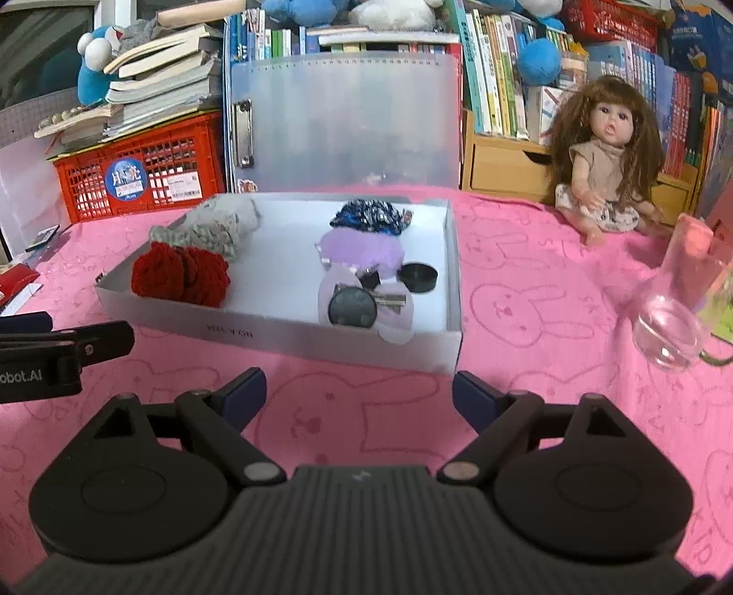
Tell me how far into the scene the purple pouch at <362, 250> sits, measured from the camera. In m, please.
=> I'd say 0.269 meters.
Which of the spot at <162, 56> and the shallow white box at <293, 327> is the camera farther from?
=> The spot at <162, 56> is the more distant one.
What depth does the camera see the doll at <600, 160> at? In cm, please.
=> It's 35.8 centimeters away.
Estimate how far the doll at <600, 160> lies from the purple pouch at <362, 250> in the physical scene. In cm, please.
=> The distance is about 36.8 centimeters.
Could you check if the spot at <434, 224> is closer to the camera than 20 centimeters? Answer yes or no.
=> no
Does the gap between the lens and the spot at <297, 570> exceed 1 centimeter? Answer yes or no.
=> yes
